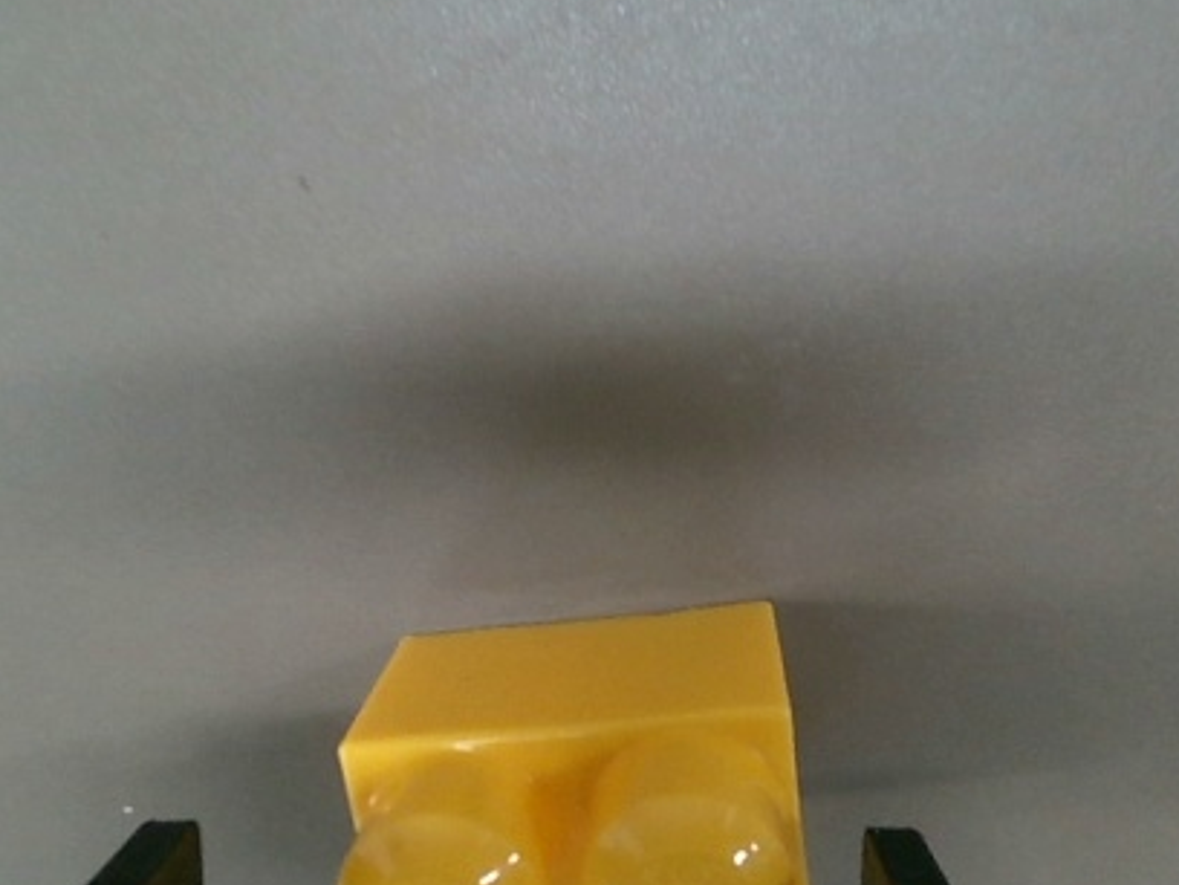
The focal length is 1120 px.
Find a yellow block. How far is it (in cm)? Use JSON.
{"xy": [588, 770], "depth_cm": 15.4}
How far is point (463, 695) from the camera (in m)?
0.166
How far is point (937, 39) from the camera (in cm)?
16.1
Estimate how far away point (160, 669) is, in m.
0.191
